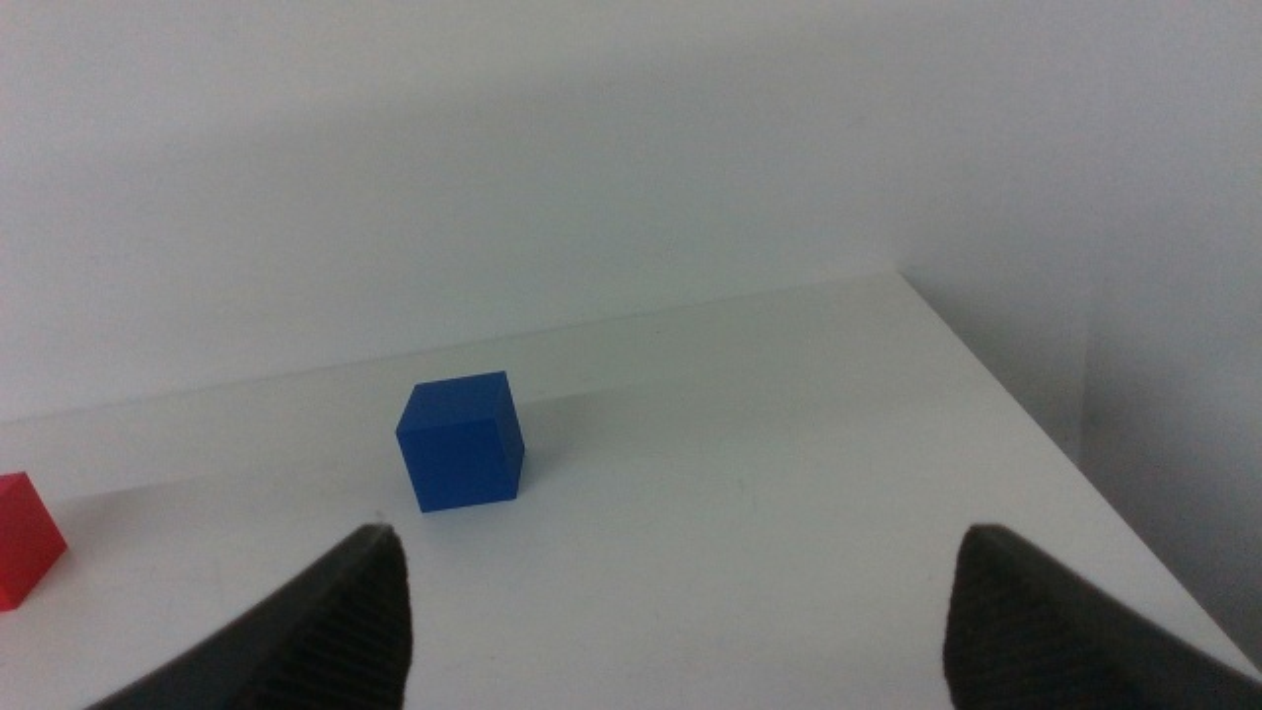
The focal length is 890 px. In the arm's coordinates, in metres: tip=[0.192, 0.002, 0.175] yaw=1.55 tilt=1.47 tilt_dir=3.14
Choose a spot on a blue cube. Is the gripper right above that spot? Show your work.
Blue cube: pixel (458, 432)
Going straight down, the gripper lands: below the image
Error right in the image ~ -0.112 m
Error up in the image ~ 0.288 m
Image right, in the arm's axes = (cos(yaw), sin(yaw)) = (cos(1.55), sin(1.55)) = (0.021, 1.000)
Image up, in the arm's axes = (-sin(yaw), cos(yaw)) = (-1.000, 0.021)
Move = error right * image right + error up * image up = -0.112 * (0.021, 1.000) + 0.288 * (-1.000, 0.021) = (-0.290, -0.106) m
Target = tip + move = (0.192, 0.002) + (-0.290, -0.106) = (-0.098, -0.104) m
Length of the move = sqrt((-0.290)**2 + (-0.106)**2) = 0.309 m
Lined up (within 0.02 m)? 0.309 >= 0.02, so no
